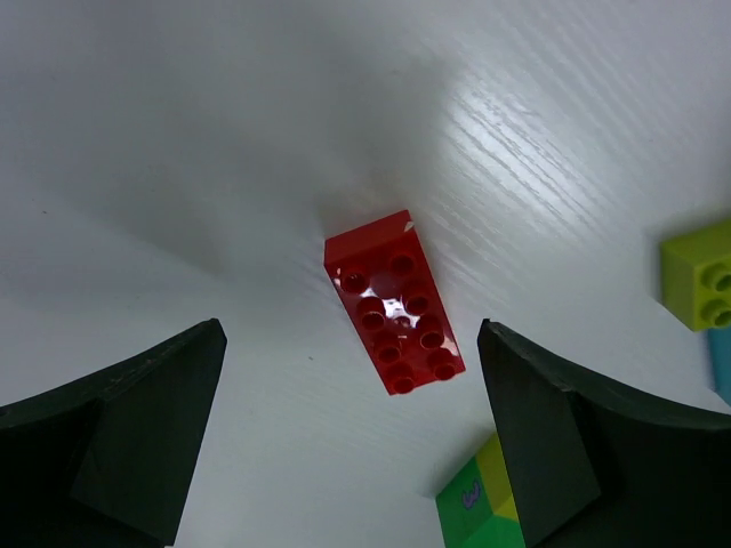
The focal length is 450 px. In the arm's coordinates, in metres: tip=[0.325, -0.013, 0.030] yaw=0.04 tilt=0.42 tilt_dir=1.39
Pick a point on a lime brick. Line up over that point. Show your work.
Lime brick: at (697, 257)
Where the gripper would land: (348, 325)
Gap right in the image ~ 0.124 m
Gap up in the image ~ 0.017 m
Image right, in the arm's axes = (cos(yaw), sin(yaw)) = (cos(0.04), sin(0.04)) = (0.999, 0.040)
Image up, in the arm's axes = (-sin(yaw), cos(yaw)) = (-0.040, 0.999)
Move = gap right * image right + gap up * image up = 0.124 * (0.999, 0.040) + 0.017 * (-0.040, 0.999) = (0.123, 0.022) m
New position = tip + move = (0.325, -0.013) + (0.123, 0.022) = (0.448, 0.009) m
Distance to move = sqrt(0.123**2 + 0.022**2) = 0.125 m
Lined up to begin with (within 0.02 m)? 0.125 >= 0.02, so no
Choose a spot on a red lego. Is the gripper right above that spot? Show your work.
Red lego: at (377, 265)
Where the gripper would land: (348, 325)
Gap right in the image ~ 0.010 m
Gap up in the image ~ 0.022 m
Image right, in the arm's axes = (cos(yaw), sin(yaw)) = (cos(0.04), sin(0.04)) = (0.999, 0.040)
Image up, in the arm's axes = (-sin(yaw), cos(yaw)) = (-0.040, 0.999)
Move = gap right * image right + gap up * image up = 0.010 * (0.999, 0.040) + 0.022 * (-0.040, 0.999) = (0.009, 0.022) m
New position = tip + move = (0.325, -0.013) + (0.009, 0.022) = (0.334, 0.009) m
Distance to move = sqrt(0.009**2 + 0.022**2) = 0.024 m
Lined up (within 0.02 m)? 0.024 >= 0.02, so no
